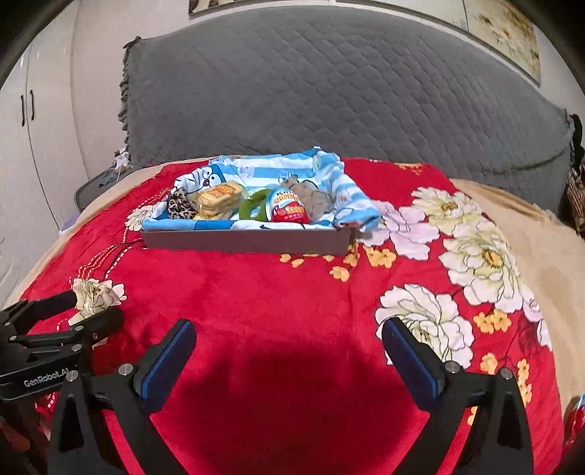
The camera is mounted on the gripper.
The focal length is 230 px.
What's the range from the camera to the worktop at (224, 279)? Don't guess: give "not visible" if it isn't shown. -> not visible
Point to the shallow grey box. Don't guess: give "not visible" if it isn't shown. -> (241, 241)
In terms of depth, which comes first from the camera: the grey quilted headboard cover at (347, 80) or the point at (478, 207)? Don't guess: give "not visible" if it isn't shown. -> The point at (478, 207).
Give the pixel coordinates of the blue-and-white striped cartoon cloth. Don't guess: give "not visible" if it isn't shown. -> (256, 166)
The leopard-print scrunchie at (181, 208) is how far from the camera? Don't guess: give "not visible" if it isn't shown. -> 13 inches.
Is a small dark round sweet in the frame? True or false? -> False.
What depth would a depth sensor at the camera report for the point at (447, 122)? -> 20 inches.
